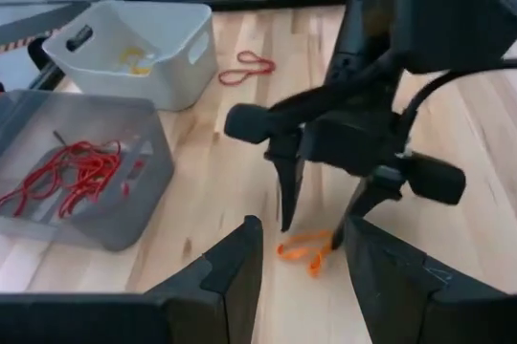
Q: How much should the claw move across and up or down to aim at the white basket near <164, 75> in inches?
A: left 5.7; up 1.7
Q: How much more forward travel do the fingers need to be level with the white basket near <164, 75> in inches?
A: 11.3
